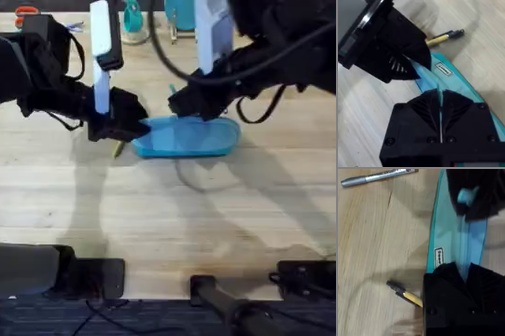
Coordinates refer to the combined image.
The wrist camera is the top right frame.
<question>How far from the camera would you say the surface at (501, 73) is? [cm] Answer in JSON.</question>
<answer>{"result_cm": 30.3}</answer>
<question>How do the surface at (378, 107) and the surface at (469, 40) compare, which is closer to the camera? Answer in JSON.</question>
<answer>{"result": "surface at (469, 40)"}</answer>
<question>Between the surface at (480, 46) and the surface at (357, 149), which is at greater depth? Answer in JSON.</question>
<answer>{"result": "surface at (357, 149)"}</answer>
